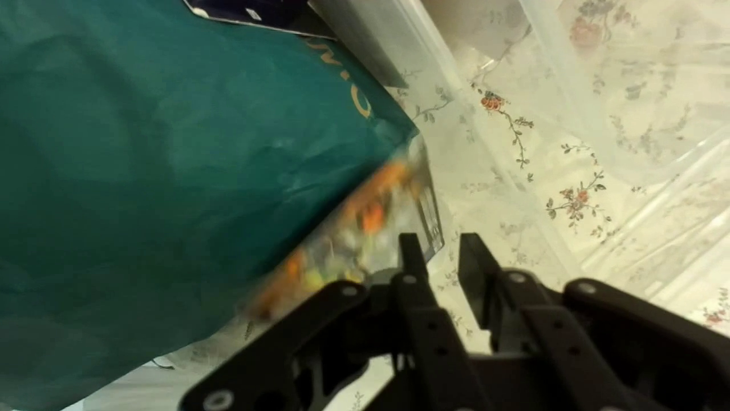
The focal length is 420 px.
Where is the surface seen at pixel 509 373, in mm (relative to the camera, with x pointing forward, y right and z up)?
(91, 31, -36)

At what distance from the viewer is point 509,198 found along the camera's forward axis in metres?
0.493

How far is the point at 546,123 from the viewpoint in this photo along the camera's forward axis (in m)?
0.474

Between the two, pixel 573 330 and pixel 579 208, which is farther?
pixel 579 208

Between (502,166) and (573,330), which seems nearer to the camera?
(573,330)

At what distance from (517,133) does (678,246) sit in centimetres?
26.9

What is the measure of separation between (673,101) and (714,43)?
7.4 cm

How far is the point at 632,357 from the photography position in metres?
0.108

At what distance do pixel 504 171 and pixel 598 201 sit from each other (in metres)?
0.131

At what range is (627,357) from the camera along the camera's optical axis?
109 millimetres

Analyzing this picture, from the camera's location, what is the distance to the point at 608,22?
17.69 inches

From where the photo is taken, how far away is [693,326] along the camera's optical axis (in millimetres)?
104

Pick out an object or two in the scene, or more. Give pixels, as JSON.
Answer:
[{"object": "blurred box", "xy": [363, 234]}]

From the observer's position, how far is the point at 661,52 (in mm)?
468

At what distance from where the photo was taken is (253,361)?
0.301 feet

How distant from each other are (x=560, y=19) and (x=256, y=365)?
1.572 ft

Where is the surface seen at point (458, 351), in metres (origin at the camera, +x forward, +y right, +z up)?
(0.088, 0.019, -0.030)

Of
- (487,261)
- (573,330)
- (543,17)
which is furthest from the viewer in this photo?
(543,17)
